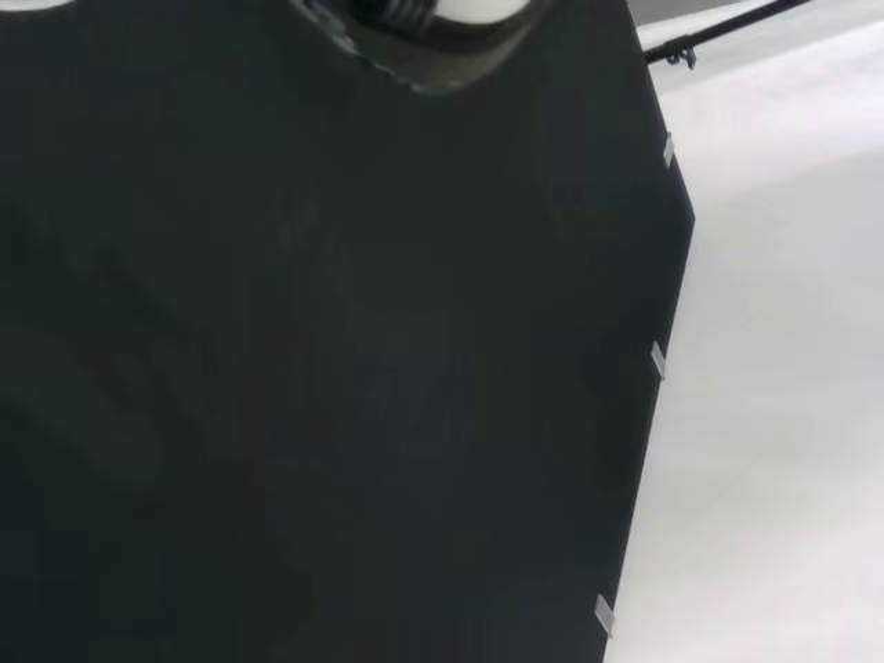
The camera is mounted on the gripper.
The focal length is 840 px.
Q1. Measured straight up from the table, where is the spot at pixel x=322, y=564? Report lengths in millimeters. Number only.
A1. 0

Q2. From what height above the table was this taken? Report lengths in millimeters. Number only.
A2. 300

